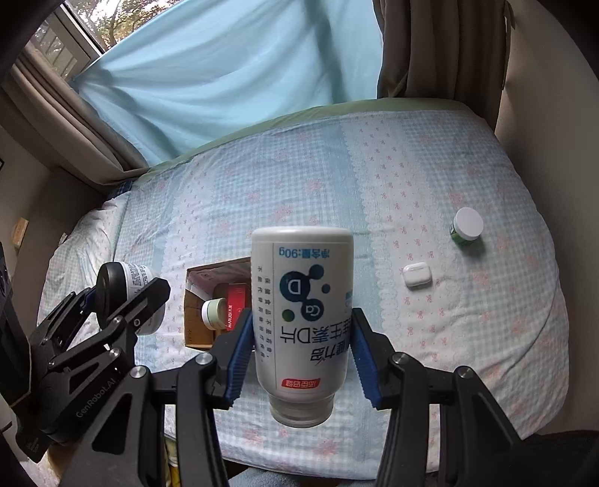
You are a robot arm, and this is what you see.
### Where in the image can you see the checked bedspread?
(x=430, y=187)

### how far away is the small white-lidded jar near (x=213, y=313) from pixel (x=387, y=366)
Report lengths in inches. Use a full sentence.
Pixel (x=387, y=366) and the small white-lidded jar near (x=213, y=313) are 17.1 inches apart.

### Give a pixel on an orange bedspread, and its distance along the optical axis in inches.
This image doesn't seem to have an orange bedspread in it.

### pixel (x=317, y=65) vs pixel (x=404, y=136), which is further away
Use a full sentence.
Between pixel (x=317, y=65) and pixel (x=404, y=136), the one lying at greater depth is pixel (x=317, y=65).

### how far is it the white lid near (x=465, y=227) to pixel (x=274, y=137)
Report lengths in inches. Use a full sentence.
The distance from the white lid near (x=465, y=227) to pixel (x=274, y=137) is 23.7 inches.

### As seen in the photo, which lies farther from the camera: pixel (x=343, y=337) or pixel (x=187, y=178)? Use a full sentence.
Measured from the camera, the farther of pixel (x=343, y=337) and pixel (x=187, y=178) is pixel (x=187, y=178).

